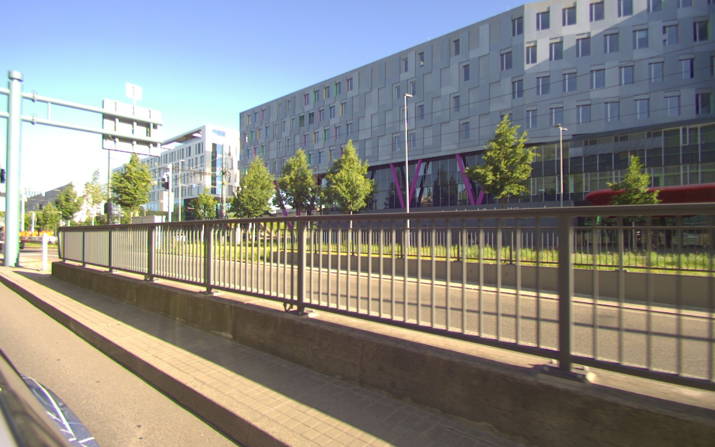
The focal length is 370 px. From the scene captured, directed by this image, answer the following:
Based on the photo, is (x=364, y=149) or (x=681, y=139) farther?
(x=364, y=149)

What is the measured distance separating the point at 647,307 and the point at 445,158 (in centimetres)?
4620

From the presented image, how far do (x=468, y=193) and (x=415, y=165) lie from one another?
400 inches

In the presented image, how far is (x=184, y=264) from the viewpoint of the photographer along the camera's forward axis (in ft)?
18.2

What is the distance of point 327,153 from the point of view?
65.5 metres

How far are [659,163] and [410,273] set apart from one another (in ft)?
125

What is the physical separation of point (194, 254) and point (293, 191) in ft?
149

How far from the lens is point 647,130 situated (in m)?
37.6

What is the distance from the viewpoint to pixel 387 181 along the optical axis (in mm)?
59279

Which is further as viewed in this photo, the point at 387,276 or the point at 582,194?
the point at 582,194

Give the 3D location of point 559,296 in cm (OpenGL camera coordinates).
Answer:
(464, -164, -866)

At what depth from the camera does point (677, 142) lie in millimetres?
40201

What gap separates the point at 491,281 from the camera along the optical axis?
10.4 m

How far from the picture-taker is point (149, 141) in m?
18.7

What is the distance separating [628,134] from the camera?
3853 centimetres

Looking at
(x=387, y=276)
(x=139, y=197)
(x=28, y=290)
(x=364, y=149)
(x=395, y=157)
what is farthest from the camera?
(x=364, y=149)

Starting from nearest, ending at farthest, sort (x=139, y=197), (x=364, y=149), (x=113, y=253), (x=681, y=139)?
(x=113, y=253), (x=139, y=197), (x=681, y=139), (x=364, y=149)

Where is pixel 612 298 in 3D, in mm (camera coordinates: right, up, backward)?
(5724, -1624, -8464)

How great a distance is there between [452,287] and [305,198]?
44.4 m

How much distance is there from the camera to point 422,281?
10831 mm

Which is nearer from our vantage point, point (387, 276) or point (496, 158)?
point (387, 276)

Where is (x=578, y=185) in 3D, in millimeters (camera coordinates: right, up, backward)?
(27020, 4537, -46114)

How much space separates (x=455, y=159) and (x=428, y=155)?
3666mm
